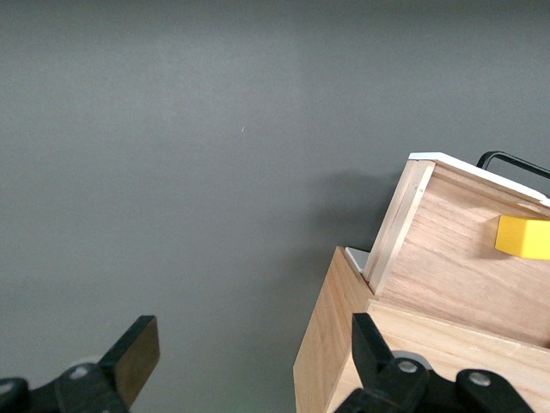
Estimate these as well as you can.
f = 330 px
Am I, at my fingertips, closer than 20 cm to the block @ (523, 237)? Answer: no
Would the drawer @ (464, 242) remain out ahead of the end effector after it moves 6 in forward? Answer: yes
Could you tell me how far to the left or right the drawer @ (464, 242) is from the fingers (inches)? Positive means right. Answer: 10.6
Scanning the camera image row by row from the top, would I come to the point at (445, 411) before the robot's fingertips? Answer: no
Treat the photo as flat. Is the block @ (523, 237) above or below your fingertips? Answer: above
